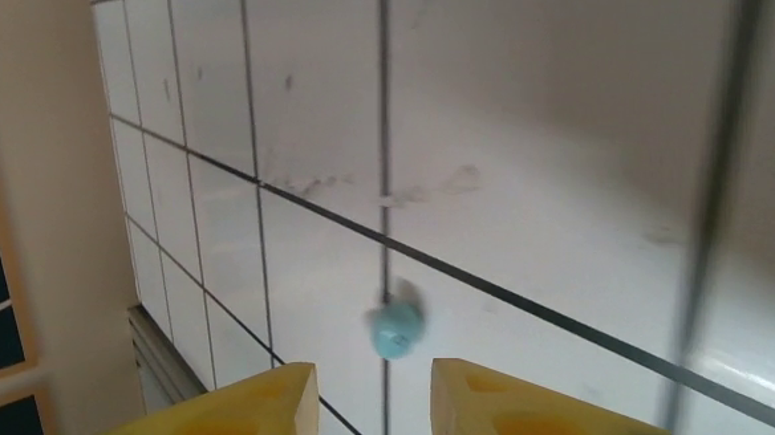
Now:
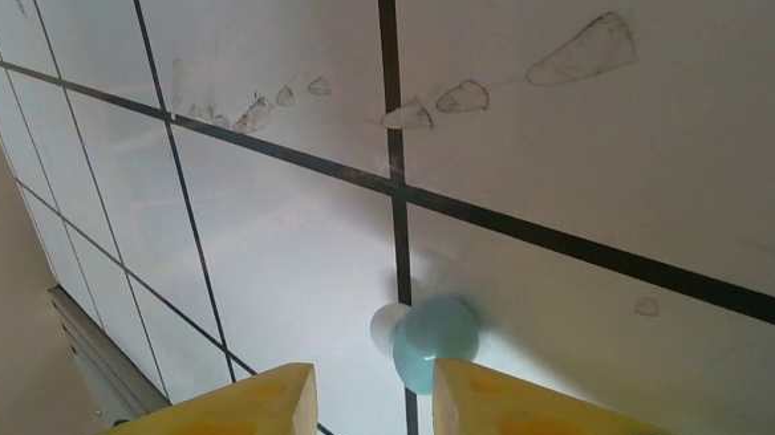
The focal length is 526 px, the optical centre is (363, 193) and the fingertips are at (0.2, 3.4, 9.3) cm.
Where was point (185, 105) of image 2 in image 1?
[271, 177]
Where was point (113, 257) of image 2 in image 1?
[196, 280]
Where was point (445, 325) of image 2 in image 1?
[404, 320]
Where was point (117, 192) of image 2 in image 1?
[211, 230]
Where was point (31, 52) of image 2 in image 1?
[167, 126]
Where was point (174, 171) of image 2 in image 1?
[256, 219]
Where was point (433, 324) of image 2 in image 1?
[394, 316]
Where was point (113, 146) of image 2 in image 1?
[215, 198]
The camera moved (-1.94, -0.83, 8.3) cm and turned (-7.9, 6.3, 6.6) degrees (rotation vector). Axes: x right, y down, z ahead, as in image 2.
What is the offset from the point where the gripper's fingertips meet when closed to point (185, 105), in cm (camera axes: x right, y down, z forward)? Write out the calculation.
Match in image 1: (271, 177)
Lens distortion: small, but the parallax is too slight for a reliable depth
Depth ≈ 15.8 cm
Right of the camera = (x − centre x) × depth / focal length = (185 − 363) × 15.8 / 526 = -5.3 cm
Down from the camera = (y − centre y) × depth / focal length = (105 − 193) × 15.8 / 526 = -2.6 cm
From the fingertips = (right, down, depth) − fingertips = (-5.3, -2.6, 15.8) − (0.2, 3.4, 9.3) = (-5.5, -6.0, 6.5) cm
Between the fingers? no
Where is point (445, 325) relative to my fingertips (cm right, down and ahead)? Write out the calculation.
Match in image 1: (404, 320)
Lens distortion: small
Without the rotation = (404, 320) rotated by (7.9, -6.3, -6.6) degrees = (356, 243)
Parallax in x = 356 − 445 = -89 px
Pixels from centre = 356 − 363 = -7 px
Depth = (focal length × move right − pixels from centre × move ahead) / parallax = (526 × (-1.94) − (-7) × 8.3) / (-89) = (-1020.44 − (-58.1)) / (-89) = -962.34 / (-89) = 10.8 cm
Right of the camera = (x − centre x) × depth / focal length = (445 − 363) × 10.8 / 526 = 1.7 cm
Down from the camera = (y − centre y) × depth / focal length = (325 − 193) × 10.8 / 526 = 2.7 cm
From the fingertips = (right, down, depth) − fingertips = (1.7, 2.7, 10.8) − (0.2, 3.4, 9.3) = (1.5, -0.7, 1.5) cm
Between the fingers? no
